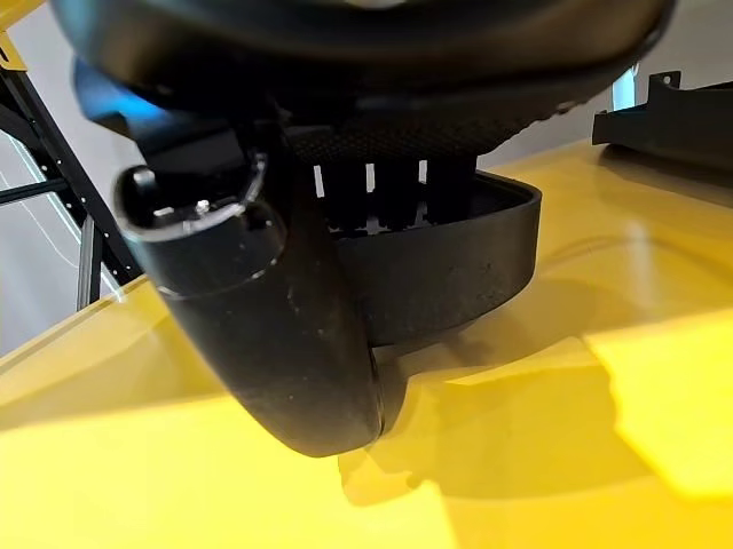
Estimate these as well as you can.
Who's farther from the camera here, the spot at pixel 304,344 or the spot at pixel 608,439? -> spot at pixel 608,439
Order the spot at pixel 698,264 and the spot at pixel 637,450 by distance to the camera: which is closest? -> spot at pixel 637,450
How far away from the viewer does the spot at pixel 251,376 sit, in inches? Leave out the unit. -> 2.5
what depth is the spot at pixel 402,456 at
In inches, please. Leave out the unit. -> 3.9
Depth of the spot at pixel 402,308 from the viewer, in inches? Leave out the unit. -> 3.1
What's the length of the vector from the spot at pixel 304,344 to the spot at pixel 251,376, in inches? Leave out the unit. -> 0.5
